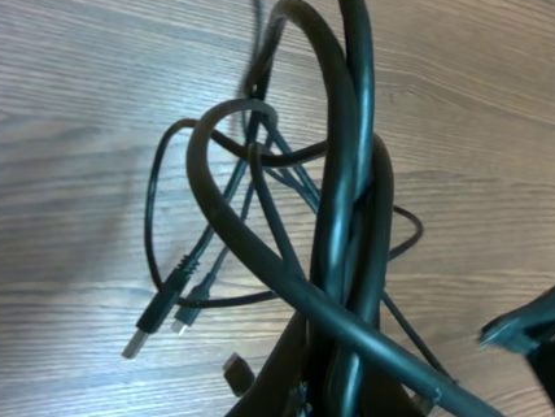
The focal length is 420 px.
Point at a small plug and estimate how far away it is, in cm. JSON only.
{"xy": [162, 302], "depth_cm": 31.9}
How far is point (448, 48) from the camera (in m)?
0.50
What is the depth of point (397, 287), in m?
0.47
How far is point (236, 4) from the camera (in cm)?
37.2
